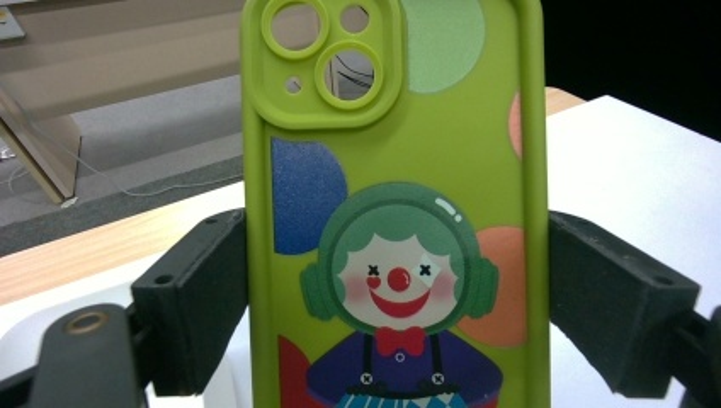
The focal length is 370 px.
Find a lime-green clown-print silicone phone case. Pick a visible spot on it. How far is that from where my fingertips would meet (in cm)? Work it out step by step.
Where the fingertips would meet: at (391, 229), depth ≈ 11.4 cm
Lime-green clown-print silicone phone case: at (393, 114), depth ≈ 8.5 cm
Forward = object depth - fingertip depth = 8.5 - 11.4 = -2.9 cm
Right of the fingertips ≈ -0.2 cm
Down from the fingertips ≈ -2.8 cm
Distance = √(forward² + right² + down²) = √((-2.9)² + (-0.2)² + (-2.8)²) = 4.0 cm
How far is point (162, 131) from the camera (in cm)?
181.5
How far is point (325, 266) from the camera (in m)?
0.086
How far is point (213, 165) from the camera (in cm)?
158.5
